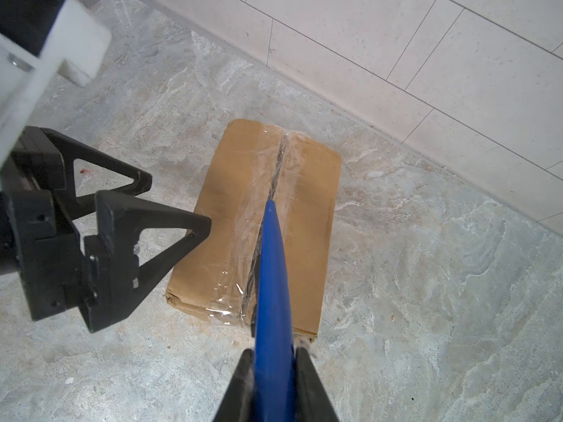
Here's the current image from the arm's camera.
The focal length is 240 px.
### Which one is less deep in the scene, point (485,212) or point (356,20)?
Point (356,20)

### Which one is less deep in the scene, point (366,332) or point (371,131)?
Point (366,332)

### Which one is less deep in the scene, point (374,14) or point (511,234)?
Point (374,14)

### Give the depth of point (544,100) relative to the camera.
About 38 cm

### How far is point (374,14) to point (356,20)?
About 3 cm

